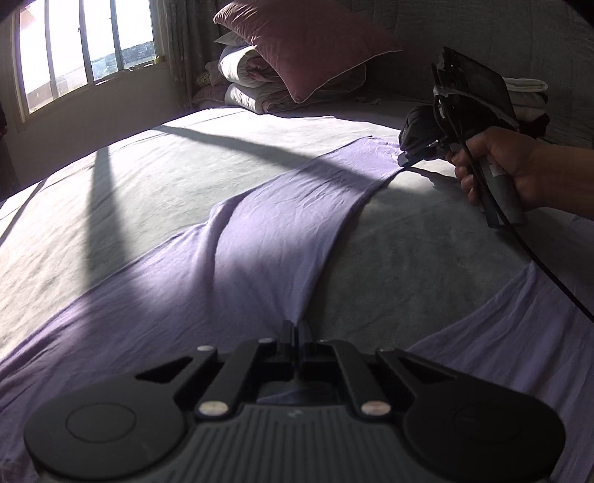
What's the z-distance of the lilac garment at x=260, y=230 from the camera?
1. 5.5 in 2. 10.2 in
2
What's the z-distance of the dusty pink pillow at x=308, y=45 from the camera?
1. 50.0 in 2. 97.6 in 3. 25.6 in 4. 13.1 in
3
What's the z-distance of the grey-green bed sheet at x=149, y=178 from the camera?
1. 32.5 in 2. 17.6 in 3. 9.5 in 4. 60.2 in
2
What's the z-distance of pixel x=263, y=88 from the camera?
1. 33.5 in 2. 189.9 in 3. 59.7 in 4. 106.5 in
1
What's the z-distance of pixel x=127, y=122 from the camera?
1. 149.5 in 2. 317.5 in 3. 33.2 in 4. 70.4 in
4
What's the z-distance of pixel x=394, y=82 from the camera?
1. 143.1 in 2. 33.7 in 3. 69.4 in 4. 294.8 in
2
